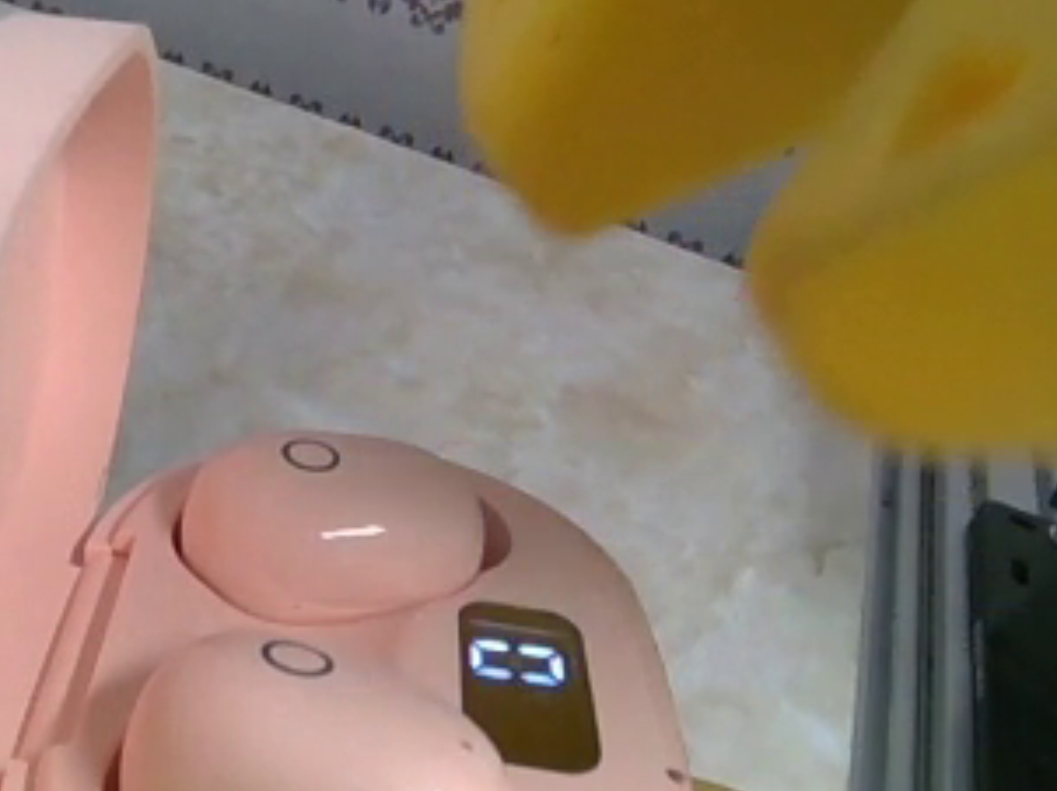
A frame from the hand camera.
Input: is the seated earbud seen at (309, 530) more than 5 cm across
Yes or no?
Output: No.
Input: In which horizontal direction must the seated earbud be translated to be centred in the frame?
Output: Right.
